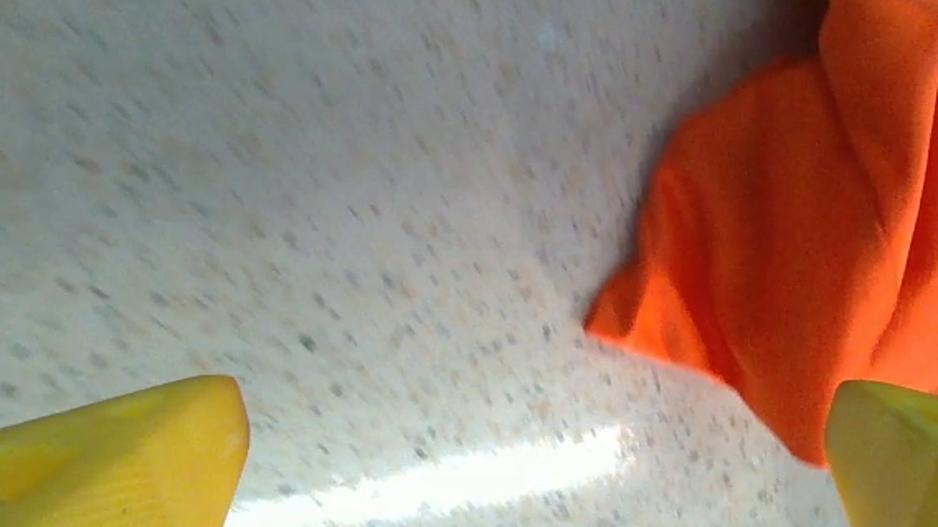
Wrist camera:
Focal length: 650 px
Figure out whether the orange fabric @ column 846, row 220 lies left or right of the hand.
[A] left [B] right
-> B
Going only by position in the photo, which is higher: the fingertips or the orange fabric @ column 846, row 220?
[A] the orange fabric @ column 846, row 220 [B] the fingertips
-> A
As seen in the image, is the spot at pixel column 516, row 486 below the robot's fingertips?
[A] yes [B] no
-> A
